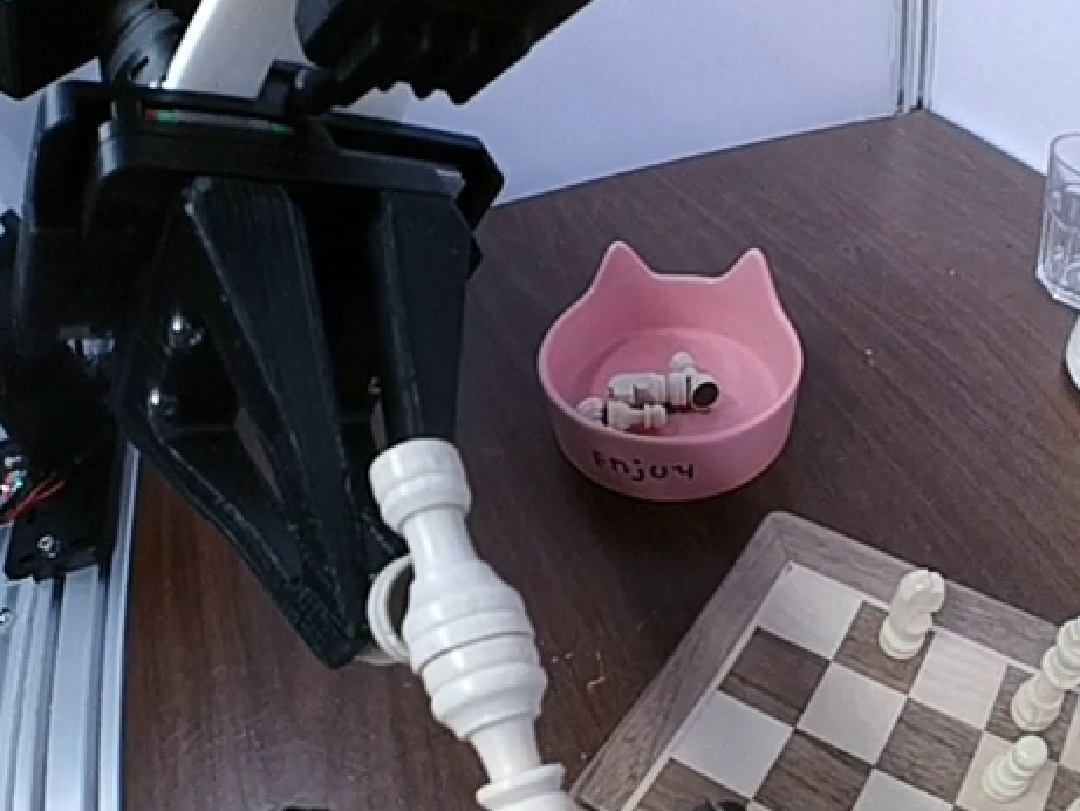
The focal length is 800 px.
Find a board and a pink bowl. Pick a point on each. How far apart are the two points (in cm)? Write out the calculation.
Board: pixel (853, 751), depth: about 22.8 cm
Pink bowl: pixel (636, 317), depth: about 42.5 cm
Difference across the image: about 17.0 cm
Depth difference = 42.5 - 22.8 = 19.7 cm
Distance = sqrt(difference across the image^2 + depth difference^2) = sqrt(17.0^2 + 19.7^2) = 26.0 cm
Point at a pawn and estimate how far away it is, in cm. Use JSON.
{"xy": [1010, 774], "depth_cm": 19.5}
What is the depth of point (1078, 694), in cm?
21.8
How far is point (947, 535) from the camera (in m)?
0.309
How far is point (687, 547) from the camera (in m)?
0.334
